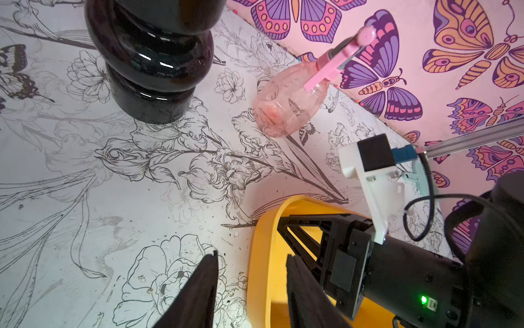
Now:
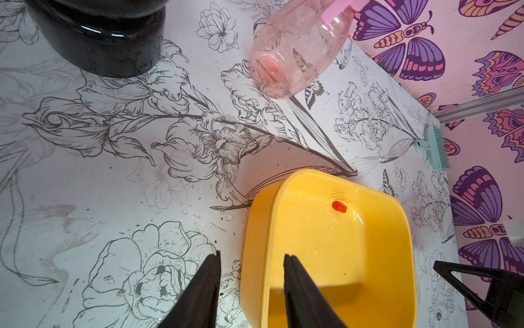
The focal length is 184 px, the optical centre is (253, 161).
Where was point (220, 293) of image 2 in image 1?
[227, 300]
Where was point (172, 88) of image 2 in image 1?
[195, 131]
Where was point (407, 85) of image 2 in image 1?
[392, 124]
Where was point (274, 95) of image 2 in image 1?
[274, 134]
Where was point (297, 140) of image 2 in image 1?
[293, 171]
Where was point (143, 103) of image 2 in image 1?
[174, 142]
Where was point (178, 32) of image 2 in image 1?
[200, 90]
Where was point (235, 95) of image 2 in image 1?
[242, 135]
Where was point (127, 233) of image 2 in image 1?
[157, 241]
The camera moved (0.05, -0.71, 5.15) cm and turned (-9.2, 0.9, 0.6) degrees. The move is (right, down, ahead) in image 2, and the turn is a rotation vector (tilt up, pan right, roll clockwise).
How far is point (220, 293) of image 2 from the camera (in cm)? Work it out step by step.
Same point in image 1: (227, 300)
Lens distortion: small, but non-square pixels can throw off triangulation
Depth by eye ≈ 18.1 cm
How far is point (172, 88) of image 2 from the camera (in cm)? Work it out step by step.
Same point in image 1: (195, 131)
Lens distortion: small
Corrected for the turn = (195, 131) rotated by (9.2, -0.9, -0.6) degrees = (189, 100)
Parallax in x = 189 - 172 = 17 px
Pixels from centre = 189 - 253 = -64 px
Depth = (focal length * move right - pixels from centre * move ahead) / parallax = (184 * 0.05 - (-64) * 5.15) / 17 = (9.2 - (-329.6)) / 17 = 338.8 / 17 = 19.9 cm
